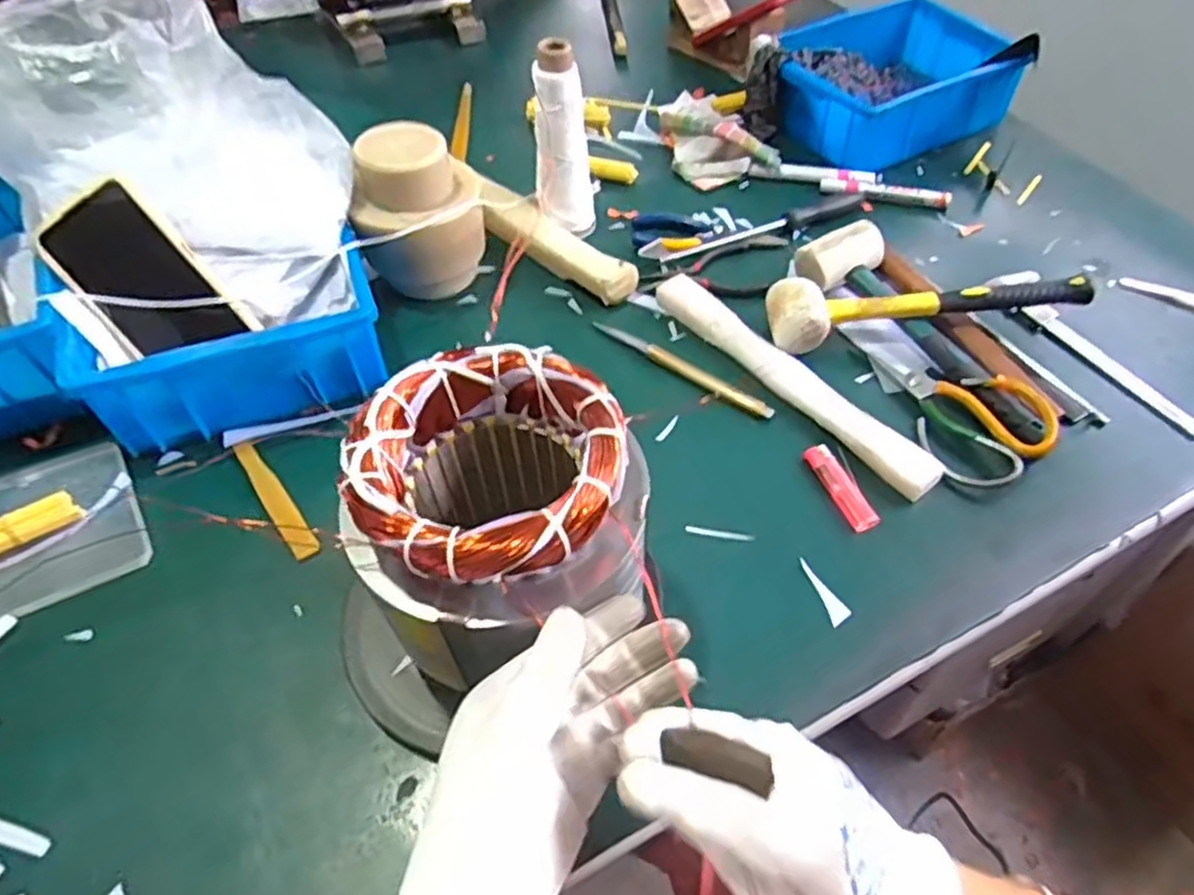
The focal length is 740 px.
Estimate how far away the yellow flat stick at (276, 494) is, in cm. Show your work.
Edges: (238, 444), (312, 558)
Real size ≈ 9.6 cm
Size in the image = √((312 - 238)² + (558 - 444)²) = 136 px
Distance = focal length × real size / size in the image = 740 × 9.6 / 136 = 52.2 cm
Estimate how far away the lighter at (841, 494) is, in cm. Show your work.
Edges: (813, 446), (871, 530)
Real size ≈ 7.7 cm
Size in the image = √((871 - 813)² + (530 - 446)²) = 102 px
Distance = focal length × real size / size in the image = 740 × 7.7 / 102 = 55.9 cm
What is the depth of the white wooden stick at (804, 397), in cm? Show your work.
Edges: (661, 283), (933, 487)
Real size ≈ 28.6 cm
Size in the image = √((933 - 661)² + (487 - 283)²) = 340 px
Distance = focal length × real size / size in the image = 740 × 28.6 / 340 = 62.2 cm
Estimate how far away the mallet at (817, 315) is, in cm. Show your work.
Edges: (765, 307), (1090, 303)
Real size ≈ 29.5 cm
Size in the image = √((1090 - 765)² + (307 - 303)²) = 325 px
Distance = focal length × real size / size in the image = 740 × 29.5 / 325 = 67.2 cm
